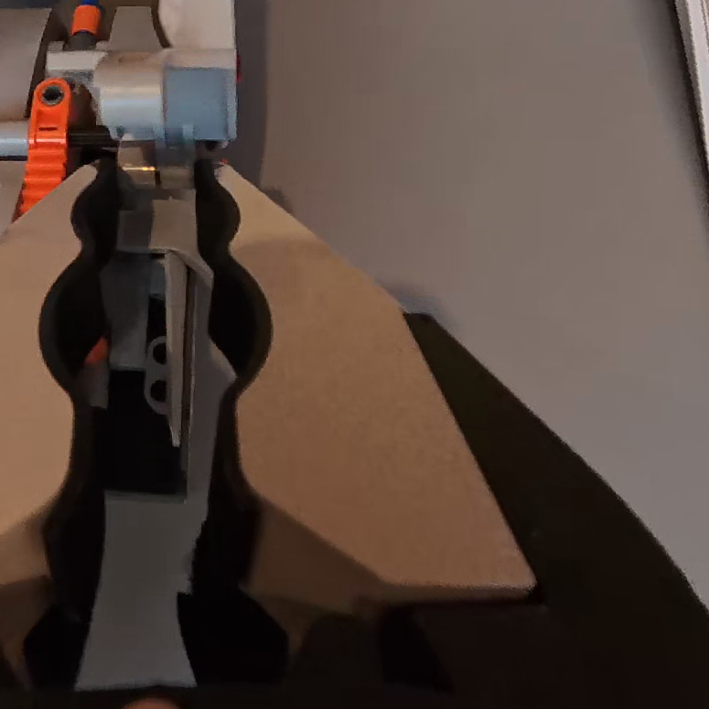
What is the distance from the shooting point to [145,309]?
0.488 ft

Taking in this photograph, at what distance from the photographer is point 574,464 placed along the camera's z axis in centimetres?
8.6

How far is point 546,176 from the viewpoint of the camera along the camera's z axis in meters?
0.219

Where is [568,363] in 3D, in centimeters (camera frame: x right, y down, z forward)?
(4.9, 0.0, 20.7)

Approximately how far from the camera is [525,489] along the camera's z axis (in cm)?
8.2

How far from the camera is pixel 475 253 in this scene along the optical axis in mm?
211

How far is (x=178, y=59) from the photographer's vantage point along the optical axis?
0.127m

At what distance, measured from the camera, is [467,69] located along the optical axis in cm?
22.5

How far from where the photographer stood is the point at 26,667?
0.557 feet

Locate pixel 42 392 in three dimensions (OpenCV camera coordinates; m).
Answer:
(-0.035, 0.004, 0.079)

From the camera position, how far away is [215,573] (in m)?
0.182

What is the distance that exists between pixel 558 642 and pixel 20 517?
0.047m

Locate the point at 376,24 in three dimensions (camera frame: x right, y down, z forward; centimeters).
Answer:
(0.6, -10.3, 22.5)
